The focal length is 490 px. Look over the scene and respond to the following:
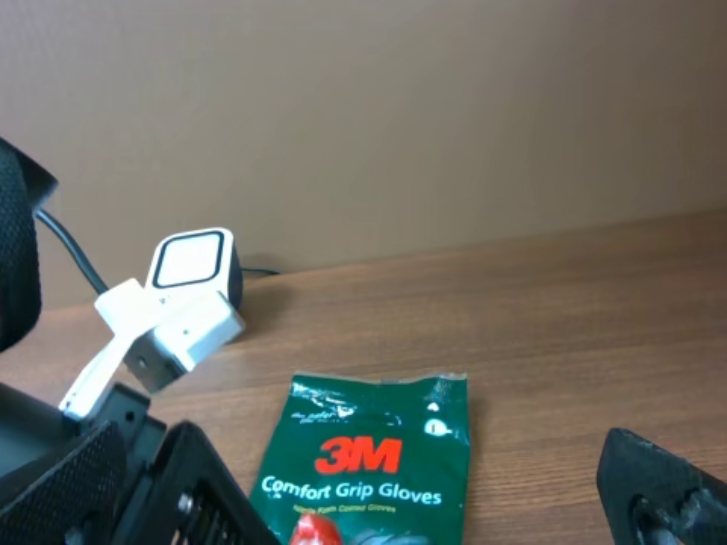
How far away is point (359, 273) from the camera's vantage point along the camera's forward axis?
0.608m

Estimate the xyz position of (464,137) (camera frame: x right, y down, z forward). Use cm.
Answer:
(11.8, -15.9, 57.5)

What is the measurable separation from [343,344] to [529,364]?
17.0cm

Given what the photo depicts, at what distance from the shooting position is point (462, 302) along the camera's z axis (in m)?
0.511

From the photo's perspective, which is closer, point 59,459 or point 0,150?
point 59,459

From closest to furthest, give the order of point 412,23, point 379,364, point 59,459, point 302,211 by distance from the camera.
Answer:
point 59,459
point 379,364
point 412,23
point 302,211

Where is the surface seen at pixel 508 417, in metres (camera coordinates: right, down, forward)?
(0.105, 0.104, 0.354)

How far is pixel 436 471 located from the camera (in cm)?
30.3

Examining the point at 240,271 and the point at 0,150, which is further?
the point at 240,271

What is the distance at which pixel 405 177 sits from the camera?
23.39 inches

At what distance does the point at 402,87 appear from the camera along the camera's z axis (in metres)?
0.549

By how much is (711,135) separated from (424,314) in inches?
16.43

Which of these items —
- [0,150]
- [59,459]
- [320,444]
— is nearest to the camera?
[59,459]

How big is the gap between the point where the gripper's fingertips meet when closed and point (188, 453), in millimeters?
97

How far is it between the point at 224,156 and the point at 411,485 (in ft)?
1.417

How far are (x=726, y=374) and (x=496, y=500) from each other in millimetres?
209

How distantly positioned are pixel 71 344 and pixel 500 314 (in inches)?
18.51

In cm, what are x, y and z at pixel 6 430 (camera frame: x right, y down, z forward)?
(-10.7, 4.8, 14.6)

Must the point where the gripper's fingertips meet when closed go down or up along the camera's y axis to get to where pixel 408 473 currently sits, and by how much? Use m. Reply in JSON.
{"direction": "down", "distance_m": 0.088}

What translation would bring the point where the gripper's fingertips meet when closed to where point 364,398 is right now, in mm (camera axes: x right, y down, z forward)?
(1, 60, 271)

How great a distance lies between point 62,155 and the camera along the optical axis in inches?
22.48

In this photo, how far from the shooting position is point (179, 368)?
0.654ft

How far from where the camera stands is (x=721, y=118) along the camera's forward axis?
57.4 cm

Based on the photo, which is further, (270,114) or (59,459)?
(270,114)

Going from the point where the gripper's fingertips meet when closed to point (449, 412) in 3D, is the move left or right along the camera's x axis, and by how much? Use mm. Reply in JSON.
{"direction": "right", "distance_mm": 61}

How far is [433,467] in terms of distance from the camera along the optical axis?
0.306m

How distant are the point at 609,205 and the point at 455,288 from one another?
24.5 centimetres
